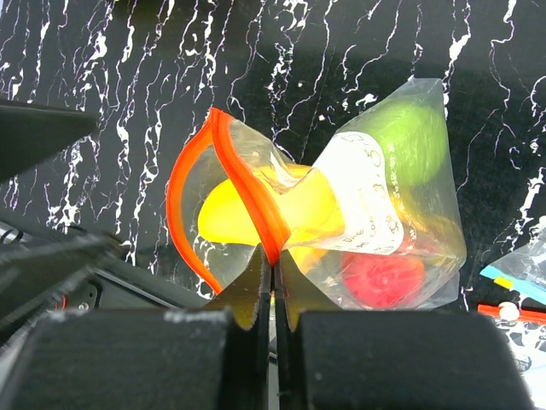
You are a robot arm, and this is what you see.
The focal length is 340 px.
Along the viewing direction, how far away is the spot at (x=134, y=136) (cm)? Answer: Depth: 47.5 cm.
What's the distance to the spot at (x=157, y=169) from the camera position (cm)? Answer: Close to 46.1 cm.
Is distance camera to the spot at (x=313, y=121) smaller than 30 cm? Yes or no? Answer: no
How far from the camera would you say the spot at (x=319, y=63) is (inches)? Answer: 15.3 in or so.
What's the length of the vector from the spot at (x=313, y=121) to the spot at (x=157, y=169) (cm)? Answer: Estimated: 22.5 cm.
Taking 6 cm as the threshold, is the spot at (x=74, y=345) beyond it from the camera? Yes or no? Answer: no
